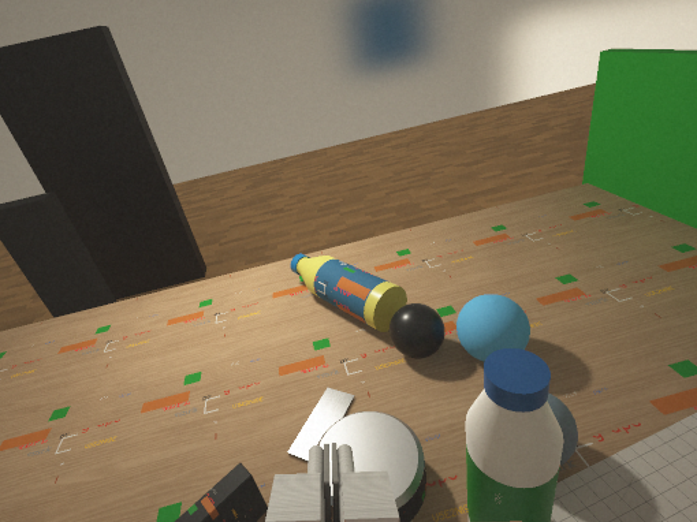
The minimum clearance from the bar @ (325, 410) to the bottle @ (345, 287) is 0.083 metres.
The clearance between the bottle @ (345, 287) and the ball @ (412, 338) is 0.018 metres.
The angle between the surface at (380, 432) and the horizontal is 0 degrees.
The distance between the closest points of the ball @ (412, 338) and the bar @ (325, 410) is 0.064 metres.
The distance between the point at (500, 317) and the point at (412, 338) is 0.083 metres.
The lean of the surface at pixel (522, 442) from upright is 21 degrees.
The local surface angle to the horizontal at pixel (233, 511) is 90 degrees.
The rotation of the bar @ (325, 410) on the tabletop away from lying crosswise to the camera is 65 degrees.
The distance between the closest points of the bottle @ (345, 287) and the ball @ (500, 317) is 0.072 metres.
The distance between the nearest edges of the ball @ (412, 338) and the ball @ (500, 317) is 0.011 metres.
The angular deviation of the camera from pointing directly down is 59 degrees.
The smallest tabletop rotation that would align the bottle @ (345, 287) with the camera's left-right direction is 47 degrees.
